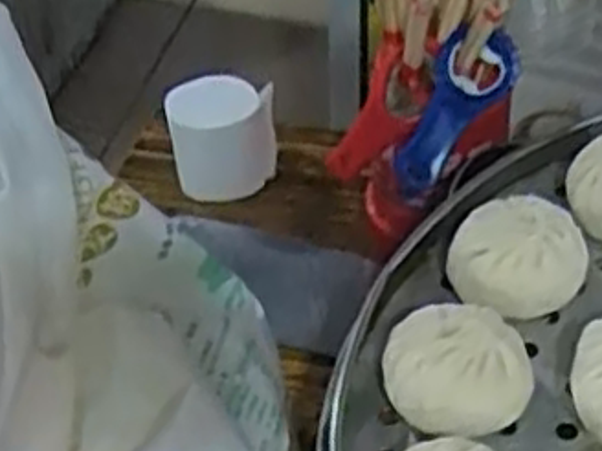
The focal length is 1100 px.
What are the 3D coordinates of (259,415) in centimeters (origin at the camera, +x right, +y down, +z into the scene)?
(-2.1, 9.8, 55.7)

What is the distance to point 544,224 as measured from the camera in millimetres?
534

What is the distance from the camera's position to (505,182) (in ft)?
2.02

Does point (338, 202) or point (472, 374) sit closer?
point (472, 374)

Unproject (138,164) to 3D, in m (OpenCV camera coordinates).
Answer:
(-0.135, -0.051, 0.920)

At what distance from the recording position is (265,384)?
573 mm

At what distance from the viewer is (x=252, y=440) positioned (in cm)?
54.6

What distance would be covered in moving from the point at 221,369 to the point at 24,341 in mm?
142

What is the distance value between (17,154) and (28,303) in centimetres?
6.6

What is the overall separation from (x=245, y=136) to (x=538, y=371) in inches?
15.41

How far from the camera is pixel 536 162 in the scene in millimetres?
618

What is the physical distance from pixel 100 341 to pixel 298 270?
30.1 centimetres

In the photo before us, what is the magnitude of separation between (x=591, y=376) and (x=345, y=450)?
11.5 centimetres

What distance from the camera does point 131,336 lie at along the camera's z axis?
50.7cm

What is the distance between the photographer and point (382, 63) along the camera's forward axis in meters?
0.67

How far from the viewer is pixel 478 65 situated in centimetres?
64.1

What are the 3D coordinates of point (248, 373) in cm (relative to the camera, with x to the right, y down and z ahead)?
(-2.7, 7.7, 56.7)

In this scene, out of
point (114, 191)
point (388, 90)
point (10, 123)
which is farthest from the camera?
point (388, 90)

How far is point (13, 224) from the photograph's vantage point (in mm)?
445

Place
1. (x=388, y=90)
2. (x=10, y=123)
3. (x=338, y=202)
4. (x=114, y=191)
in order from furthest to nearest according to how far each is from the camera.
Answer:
(x=338, y=202)
(x=388, y=90)
(x=114, y=191)
(x=10, y=123)

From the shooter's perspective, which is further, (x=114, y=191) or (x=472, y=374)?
(x=114, y=191)

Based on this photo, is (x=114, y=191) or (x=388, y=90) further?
(x=388, y=90)

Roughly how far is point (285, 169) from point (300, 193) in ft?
0.11
